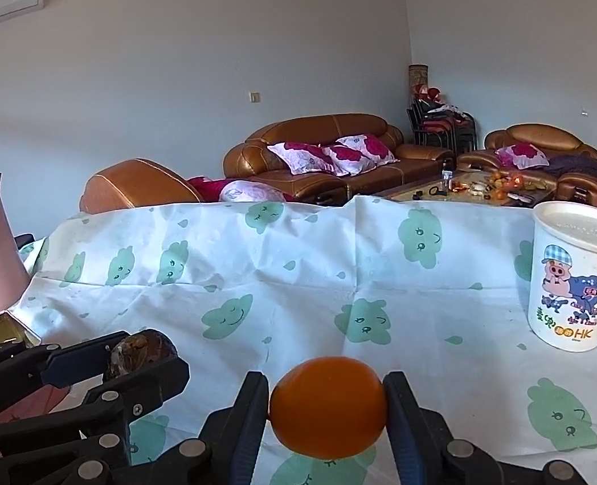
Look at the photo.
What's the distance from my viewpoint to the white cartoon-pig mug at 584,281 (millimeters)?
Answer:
177 millimeters or so.
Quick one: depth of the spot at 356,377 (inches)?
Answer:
About 4.0 inches.
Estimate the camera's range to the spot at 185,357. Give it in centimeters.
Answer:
25.4 centimeters.
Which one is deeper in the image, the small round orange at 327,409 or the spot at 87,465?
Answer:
the small round orange at 327,409
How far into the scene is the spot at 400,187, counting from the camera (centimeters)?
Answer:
The camera is 205.8 centimeters from the spot at 400,187.
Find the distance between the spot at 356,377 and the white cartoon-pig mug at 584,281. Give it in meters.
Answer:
roughly 0.190 meters
